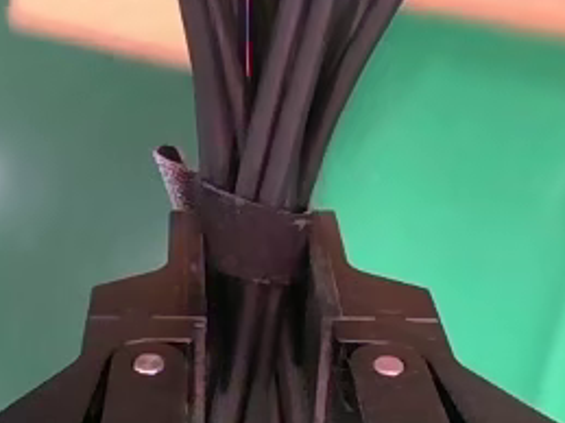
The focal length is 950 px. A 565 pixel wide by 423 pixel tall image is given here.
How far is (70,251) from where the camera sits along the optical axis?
0.464 m

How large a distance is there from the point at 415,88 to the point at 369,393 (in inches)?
9.92

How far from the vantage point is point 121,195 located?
0.444 metres

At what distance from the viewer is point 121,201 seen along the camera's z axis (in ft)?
1.458

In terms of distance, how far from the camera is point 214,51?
152 millimetres

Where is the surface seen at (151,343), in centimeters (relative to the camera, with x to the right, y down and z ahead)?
(-1.8, 1.8, 12.7)

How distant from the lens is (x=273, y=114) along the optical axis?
150 millimetres

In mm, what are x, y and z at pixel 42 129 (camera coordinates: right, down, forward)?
(-122, -41, 474)

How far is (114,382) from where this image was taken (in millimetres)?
117

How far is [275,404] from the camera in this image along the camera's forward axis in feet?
0.522

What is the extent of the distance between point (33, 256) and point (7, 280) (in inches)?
1.00

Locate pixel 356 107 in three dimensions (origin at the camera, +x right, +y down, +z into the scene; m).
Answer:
(0.027, -0.040, 0.370)

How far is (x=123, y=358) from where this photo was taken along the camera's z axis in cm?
12.3

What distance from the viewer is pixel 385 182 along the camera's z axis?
1.194 ft
